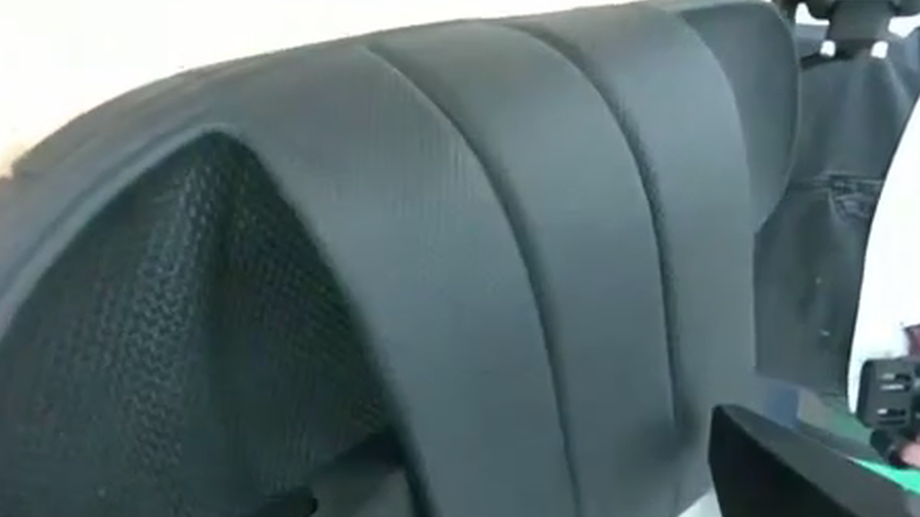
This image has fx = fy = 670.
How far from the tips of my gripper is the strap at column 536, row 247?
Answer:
35mm
